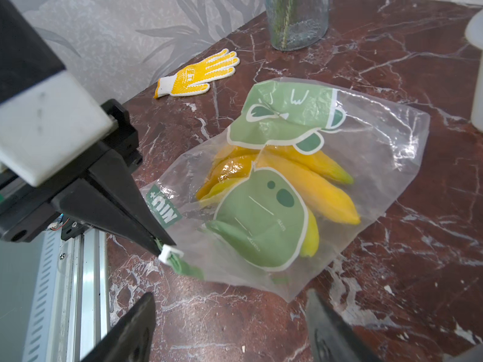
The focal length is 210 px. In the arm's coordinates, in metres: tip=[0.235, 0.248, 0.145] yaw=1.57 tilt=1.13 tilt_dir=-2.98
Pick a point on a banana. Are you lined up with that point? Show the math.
Banana: at (322, 192)
Where the gripper would land if it went straight down: (275, 326)
Offset right in the image ≈ 0.066 m
Offset up in the image ≈ 0.096 m
Image right, in the arm's axes = (cos(yaw), sin(yaw)) = (cos(1.57), sin(1.57)) = (0.001, 1.000)
Image up, in the arm's axes = (-sin(yaw), cos(yaw)) = (-1.000, 0.001)
Move = offset right × image right + offset up × image up = 0.066 × (0.001, 1.000) + 0.096 × (-1.000, 0.001) = (-0.096, 0.066) m
Target = tip + move = (0.235, 0.248) + (-0.096, 0.066) = (0.139, 0.314) m
Length of the move = √((-0.096)² + 0.066²) = 0.116 m
Lined up (within 0.02 m)? 0.116 ≥ 0.02, so no
